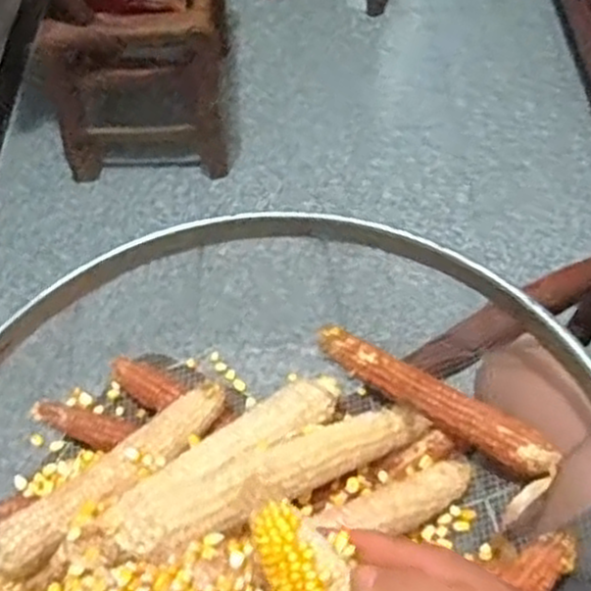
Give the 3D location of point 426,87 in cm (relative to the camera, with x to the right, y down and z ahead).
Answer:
(23.8, -38.0, 142.4)

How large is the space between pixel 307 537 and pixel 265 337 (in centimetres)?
69.6

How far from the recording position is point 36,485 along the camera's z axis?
598mm

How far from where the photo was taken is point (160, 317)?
1158 millimetres

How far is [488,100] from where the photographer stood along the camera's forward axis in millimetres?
1420

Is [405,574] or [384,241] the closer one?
[405,574]

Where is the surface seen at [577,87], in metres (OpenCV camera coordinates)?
(0.505, -0.375, 1.423)

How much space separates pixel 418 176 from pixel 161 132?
436 millimetres

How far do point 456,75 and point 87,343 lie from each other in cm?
83.8

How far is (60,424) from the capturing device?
1.995ft

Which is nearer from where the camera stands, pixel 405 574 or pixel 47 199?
pixel 405 574

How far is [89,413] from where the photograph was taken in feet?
2.007

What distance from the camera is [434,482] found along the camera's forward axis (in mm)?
576

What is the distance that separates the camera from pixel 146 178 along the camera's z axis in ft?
4.226

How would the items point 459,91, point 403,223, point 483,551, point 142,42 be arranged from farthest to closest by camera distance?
point 459,91, point 403,223, point 142,42, point 483,551

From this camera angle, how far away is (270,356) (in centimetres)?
109.3

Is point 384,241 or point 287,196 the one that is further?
point 287,196

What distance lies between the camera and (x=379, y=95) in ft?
4.612

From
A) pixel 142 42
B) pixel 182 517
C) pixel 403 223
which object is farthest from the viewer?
pixel 403 223

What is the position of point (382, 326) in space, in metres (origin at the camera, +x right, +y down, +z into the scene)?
(0.127, 0.045, 1.153)

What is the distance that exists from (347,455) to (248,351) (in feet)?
1.790

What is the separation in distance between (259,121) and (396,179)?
0.910ft

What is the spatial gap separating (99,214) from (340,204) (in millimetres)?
392
